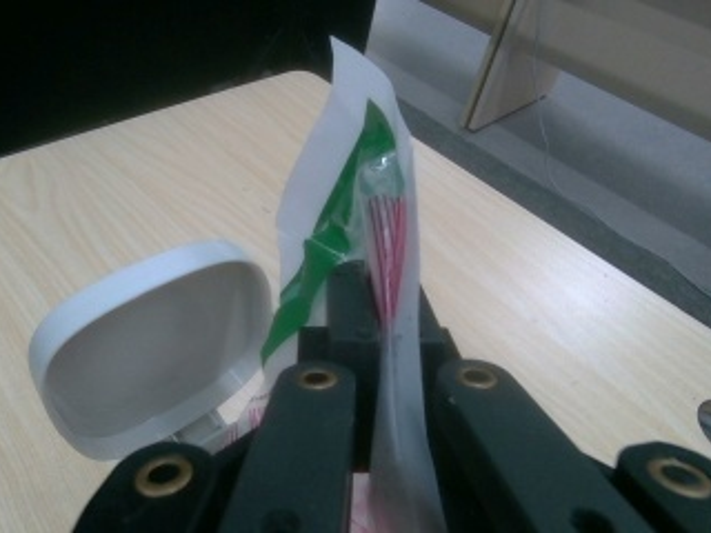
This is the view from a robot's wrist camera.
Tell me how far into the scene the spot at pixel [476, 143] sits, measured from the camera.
1.878 m.

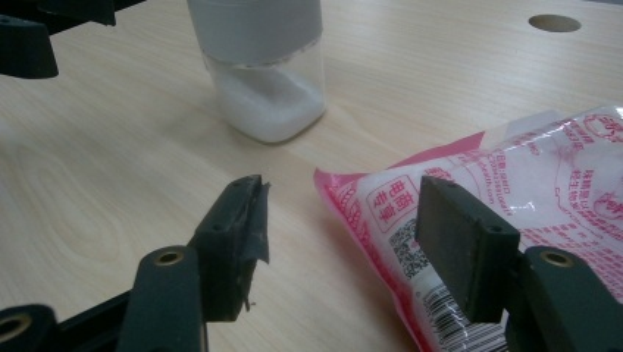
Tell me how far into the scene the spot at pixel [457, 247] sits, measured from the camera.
0.077 m.

